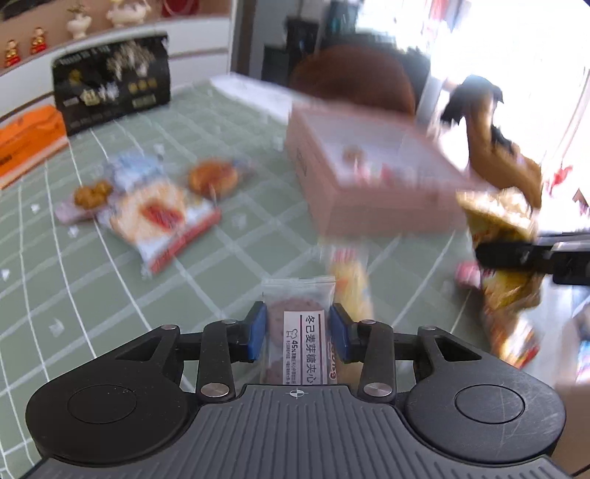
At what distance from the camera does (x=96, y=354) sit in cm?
15.0

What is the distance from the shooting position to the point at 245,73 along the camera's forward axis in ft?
9.277

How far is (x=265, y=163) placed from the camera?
0.346 m

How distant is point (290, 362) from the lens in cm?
12.9

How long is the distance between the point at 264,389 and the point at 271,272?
0.553 ft

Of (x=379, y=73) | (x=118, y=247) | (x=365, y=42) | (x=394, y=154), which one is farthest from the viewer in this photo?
(x=365, y=42)

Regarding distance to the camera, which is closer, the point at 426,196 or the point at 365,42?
the point at 426,196

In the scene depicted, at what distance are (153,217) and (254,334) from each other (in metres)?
0.178

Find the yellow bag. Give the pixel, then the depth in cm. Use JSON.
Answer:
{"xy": [511, 287], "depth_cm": 16.3}

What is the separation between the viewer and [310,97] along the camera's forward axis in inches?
39.97

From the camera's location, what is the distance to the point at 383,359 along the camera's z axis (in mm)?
74

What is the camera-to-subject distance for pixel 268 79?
6.839 feet

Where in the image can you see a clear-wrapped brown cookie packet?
[299,332]

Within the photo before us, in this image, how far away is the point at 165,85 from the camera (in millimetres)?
439

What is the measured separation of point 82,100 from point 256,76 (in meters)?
2.840

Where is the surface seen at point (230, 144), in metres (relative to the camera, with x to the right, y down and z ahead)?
(-0.094, -0.142, 0.372)

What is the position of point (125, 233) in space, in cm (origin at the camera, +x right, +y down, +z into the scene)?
(-15.1, -0.8, 21.1)

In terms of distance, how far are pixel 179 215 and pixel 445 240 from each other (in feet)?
0.949

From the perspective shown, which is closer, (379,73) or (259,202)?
(259,202)
